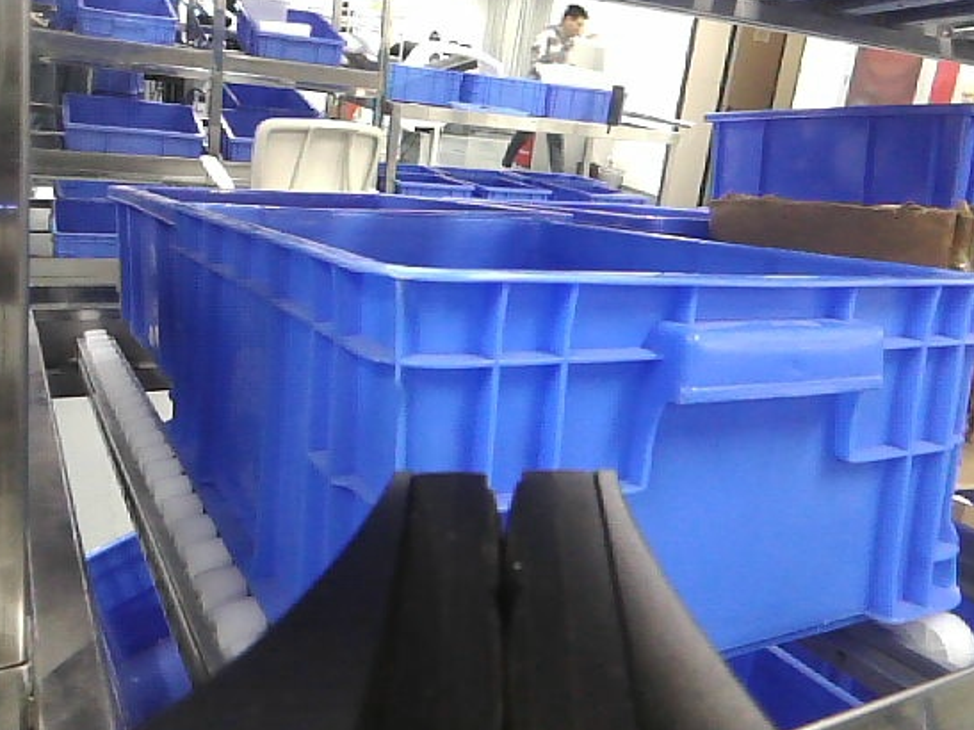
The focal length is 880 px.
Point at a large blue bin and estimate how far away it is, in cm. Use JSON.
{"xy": [526, 373], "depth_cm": 29.4}
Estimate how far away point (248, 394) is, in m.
0.41
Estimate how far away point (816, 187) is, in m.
1.30
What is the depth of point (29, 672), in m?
0.30
